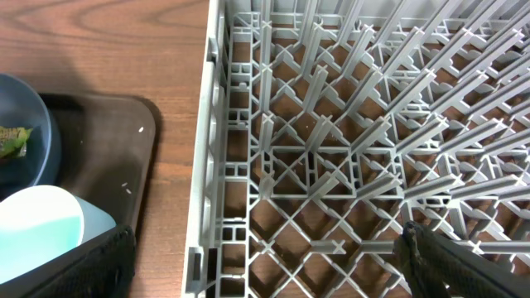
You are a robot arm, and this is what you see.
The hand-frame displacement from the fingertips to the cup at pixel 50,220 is 18.4 centimeters to the left, 8.2 centimeters down and 11.0 centimeters forward.
